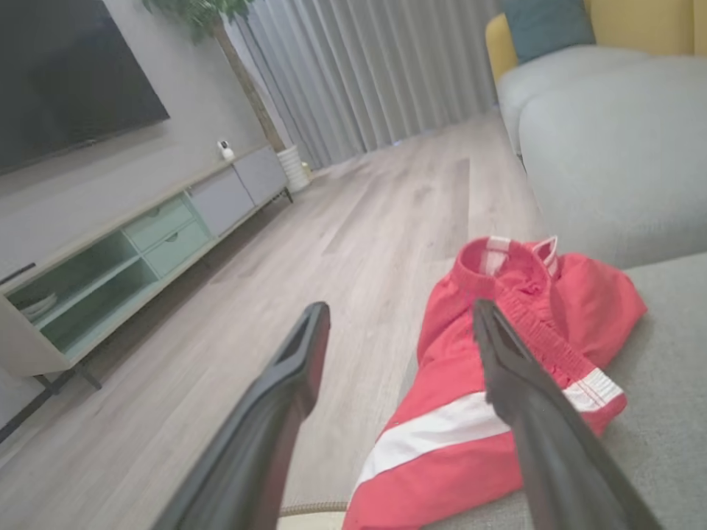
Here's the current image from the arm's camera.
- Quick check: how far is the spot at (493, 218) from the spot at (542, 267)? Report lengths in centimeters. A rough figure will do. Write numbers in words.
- One hundred nineteen centimetres
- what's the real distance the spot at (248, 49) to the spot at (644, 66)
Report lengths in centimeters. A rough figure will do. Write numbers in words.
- Three hundred fifty-five centimetres
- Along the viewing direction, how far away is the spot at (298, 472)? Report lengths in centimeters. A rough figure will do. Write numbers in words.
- Seventy-eight centimetres
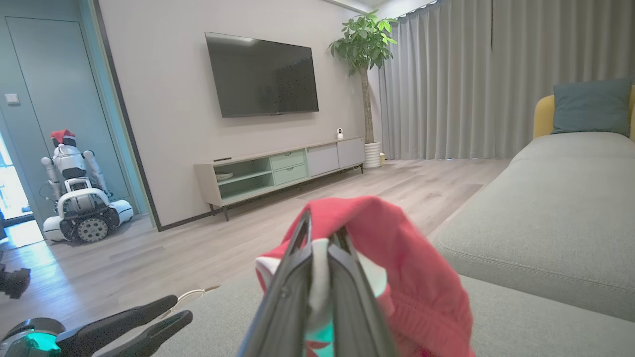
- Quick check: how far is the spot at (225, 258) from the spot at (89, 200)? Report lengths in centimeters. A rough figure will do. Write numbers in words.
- One hundred seventy-one centimetres
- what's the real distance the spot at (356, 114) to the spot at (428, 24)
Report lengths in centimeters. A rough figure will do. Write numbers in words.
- One hundred fifty centimetres
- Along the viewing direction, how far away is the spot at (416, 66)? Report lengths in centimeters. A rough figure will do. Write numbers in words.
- Three hundred fifty centimetres
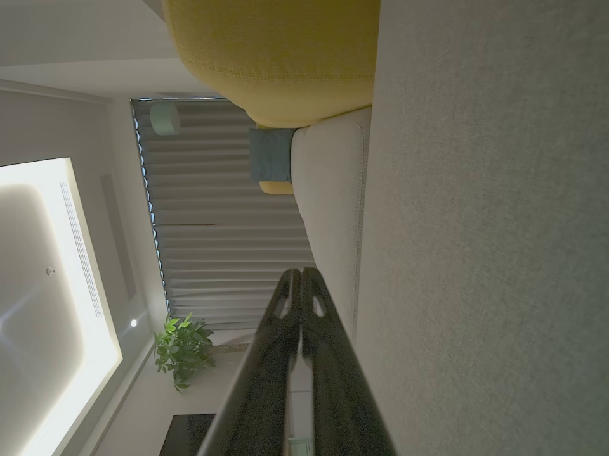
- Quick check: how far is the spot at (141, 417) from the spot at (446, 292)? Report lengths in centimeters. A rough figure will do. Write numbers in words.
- Three hundred sixty-nine centimetres
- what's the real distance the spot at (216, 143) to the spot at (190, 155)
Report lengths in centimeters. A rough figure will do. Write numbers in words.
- Thirty-four centimetres
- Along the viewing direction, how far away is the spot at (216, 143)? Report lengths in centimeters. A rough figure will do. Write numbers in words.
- Three hundred seventy centimetres
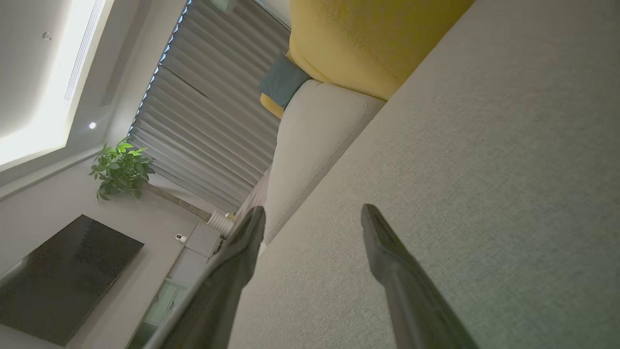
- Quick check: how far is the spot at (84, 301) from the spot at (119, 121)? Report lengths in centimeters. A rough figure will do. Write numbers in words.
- Two hundred seventy-three centimetres
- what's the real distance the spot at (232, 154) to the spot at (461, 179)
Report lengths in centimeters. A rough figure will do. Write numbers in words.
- Four hundred three centimetres
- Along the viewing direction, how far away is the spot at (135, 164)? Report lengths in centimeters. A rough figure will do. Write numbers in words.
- Three hundred twelve centimetres
